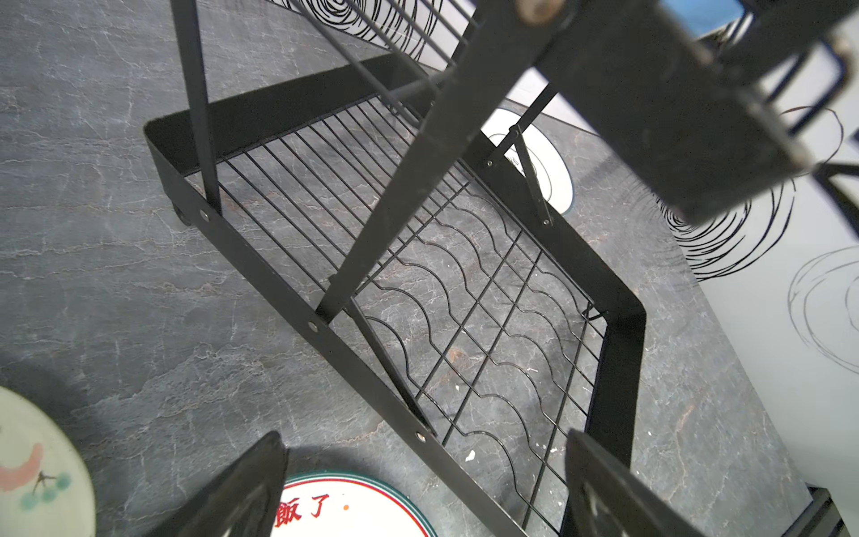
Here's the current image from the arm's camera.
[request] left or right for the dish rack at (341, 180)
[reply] left
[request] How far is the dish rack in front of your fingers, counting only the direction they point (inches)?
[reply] about 10.2 inches
